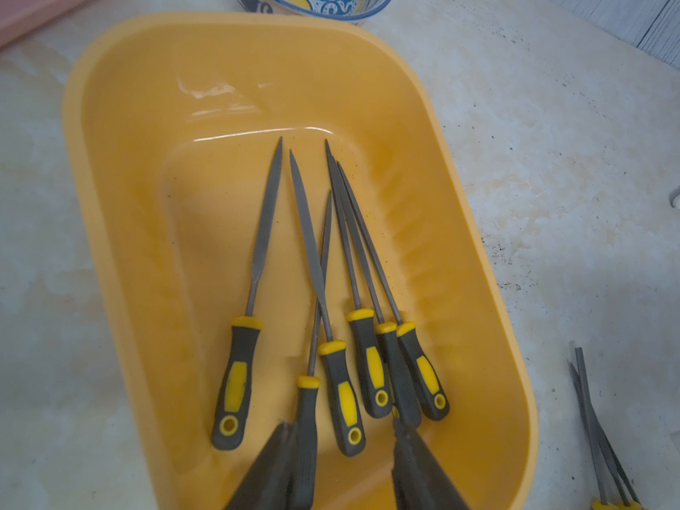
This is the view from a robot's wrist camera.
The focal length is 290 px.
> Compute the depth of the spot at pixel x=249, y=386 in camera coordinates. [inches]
5.7 in
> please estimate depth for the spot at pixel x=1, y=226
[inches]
5.3 in
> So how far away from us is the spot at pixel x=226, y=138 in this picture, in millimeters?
179 mm
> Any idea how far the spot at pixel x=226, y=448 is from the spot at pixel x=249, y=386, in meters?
0.027 m
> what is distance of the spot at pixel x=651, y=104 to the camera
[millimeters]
418 mm
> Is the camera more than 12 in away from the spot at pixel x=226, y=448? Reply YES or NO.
NO
